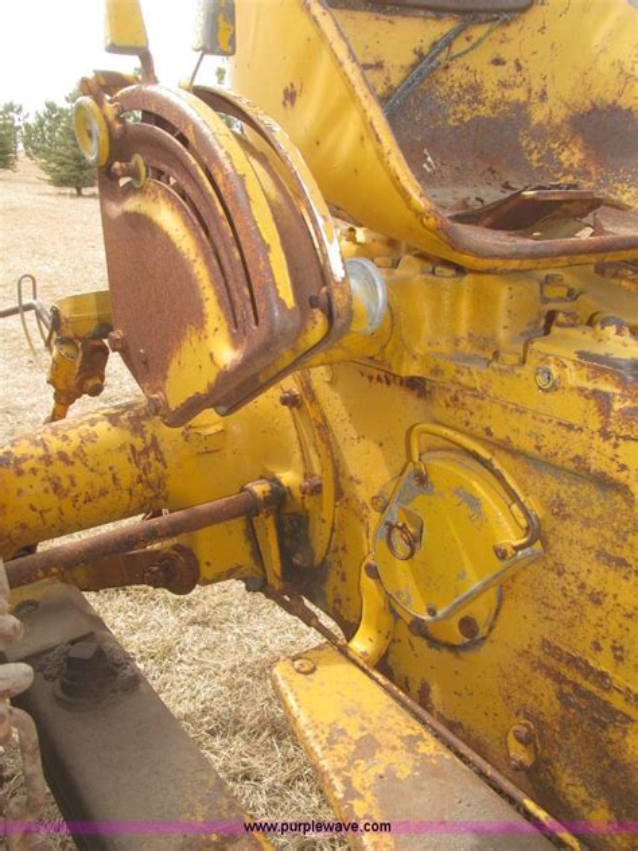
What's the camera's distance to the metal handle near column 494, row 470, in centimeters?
136.0
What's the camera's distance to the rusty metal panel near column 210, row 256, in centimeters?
119.3
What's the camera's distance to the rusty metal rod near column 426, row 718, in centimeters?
141.4
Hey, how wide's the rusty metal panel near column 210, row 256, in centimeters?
22.6
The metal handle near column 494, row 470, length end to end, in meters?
0.179
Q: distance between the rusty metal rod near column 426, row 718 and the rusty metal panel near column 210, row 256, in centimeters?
60.2
